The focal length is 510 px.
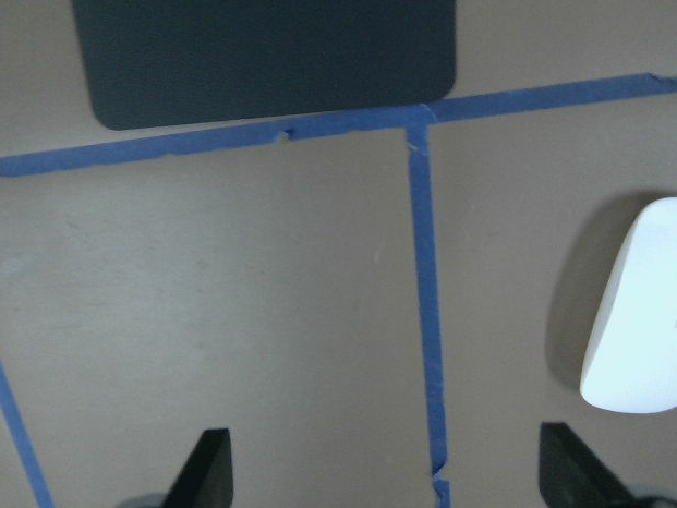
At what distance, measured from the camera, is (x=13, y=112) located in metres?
0.237

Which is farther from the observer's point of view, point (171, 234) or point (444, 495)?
point (444, 495)

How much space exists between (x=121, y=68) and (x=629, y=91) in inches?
8.87

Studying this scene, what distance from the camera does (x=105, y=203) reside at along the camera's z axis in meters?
0.248

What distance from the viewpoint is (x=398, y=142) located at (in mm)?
233

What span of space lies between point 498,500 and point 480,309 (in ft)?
0.406

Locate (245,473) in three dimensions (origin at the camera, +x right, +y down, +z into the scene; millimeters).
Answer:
(-54, 128, 295)

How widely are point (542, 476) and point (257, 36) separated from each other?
19.9cm

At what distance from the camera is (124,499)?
306 mm

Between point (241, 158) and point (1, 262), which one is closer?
point (241, 158)

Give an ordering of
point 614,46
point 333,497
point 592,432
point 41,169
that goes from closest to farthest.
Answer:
1. point 614,46
2. point 41,169
3. point 592,432
4. point 333,497

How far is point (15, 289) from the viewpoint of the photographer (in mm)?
265

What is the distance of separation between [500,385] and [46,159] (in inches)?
10.04

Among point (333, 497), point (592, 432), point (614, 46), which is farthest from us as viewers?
point (333, 497)

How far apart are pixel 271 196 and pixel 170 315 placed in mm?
84

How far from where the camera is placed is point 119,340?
0.272 m

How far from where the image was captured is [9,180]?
247 mm

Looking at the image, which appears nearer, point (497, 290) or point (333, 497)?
point (497, 290)

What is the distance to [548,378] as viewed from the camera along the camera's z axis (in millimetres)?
267

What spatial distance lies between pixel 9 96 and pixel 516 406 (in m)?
0.295

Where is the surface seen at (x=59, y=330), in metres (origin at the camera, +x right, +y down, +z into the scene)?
(-0.149, 0.041, 0.272)

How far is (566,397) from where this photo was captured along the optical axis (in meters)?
0.271

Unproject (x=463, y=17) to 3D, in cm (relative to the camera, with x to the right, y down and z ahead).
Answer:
(5.3, -10.1, 21.5)
